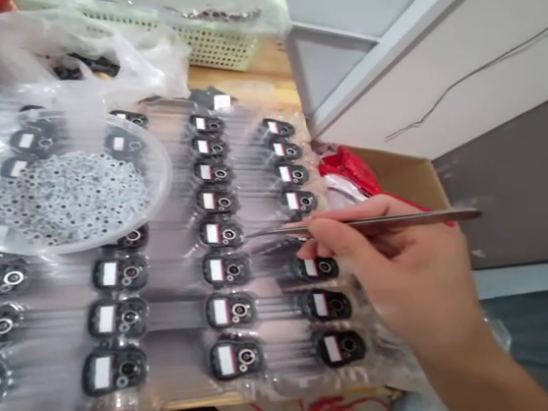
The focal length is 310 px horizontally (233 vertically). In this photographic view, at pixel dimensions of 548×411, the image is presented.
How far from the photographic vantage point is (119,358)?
0.172m

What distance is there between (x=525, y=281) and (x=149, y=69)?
37.14 inches

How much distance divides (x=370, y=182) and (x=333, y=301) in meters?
0.678

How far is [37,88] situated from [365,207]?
1.100 ft

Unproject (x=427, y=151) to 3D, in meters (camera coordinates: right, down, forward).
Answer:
(0.460, -0.225, 1.081)

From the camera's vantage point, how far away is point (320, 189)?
0.277 m

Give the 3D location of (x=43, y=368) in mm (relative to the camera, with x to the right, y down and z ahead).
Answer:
(-126, 120, 152)

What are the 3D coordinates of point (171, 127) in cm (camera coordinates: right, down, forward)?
(-9.1, -9.3, 26.1)

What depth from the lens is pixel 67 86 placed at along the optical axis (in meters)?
0.277

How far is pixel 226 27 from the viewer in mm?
370

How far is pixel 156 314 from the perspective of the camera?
20.8 cm

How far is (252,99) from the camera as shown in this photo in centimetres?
42.7

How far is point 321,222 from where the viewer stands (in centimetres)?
18.2

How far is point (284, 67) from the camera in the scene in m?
0.532

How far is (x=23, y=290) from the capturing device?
16.5 centimetres
